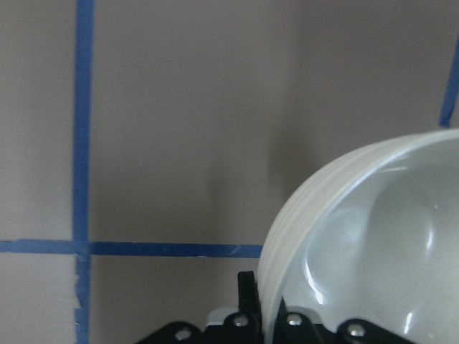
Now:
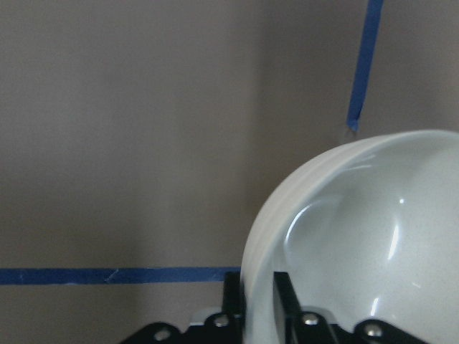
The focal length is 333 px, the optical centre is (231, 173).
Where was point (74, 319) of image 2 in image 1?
[205, 286]
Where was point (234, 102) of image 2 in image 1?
[340, 106]
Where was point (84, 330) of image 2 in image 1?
[212, 296]
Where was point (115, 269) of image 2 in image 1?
[239, 246]
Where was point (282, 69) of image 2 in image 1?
[381, 77]
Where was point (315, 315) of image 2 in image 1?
on the gripper
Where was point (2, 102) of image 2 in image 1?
[162, 112]
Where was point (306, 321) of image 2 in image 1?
on the gripper
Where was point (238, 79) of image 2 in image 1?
[344, 87]
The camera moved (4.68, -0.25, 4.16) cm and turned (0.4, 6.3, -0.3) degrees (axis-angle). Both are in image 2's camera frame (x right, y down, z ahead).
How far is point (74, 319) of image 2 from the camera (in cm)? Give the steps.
Same point in image 1: (205, 286)
Lens distortion: small
With the camera's turn undone = (205, 286) rotated by (-0.4, -6.3, 0.3) degrees = (167, 290)
Shift in x = 167 − 74 = 93 px
Pixels from centre = 167 − 231 = -64 px
Depth = (focal length × move right − pixels from centre × move ahead) / shift = (333 × 4.68 − (-64) × 4.16) / 93 = (1558.44 − (-266.24)) / 93 = 1824.68 / 93 = 19.6 cm
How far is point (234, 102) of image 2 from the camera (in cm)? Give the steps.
Same point in image 1: (340, 106)
Lens distortion: small
With the camera's turn undone = (340, 106) rotated by (-0.4, -6.3, 0.3) degrees = (301, 111)
Shift in x = 301 − 234 = 67 px
Pixels from centre = 301 − 231 = 70 px
Depth = (focal length × move right − pixels from centre × move ahead) / shift = (333 × 4.68 − 70 × 4.16) / 67 = (1558.44 − 291.2) / 67 = 1267.24 / 67 = 18.9 cm
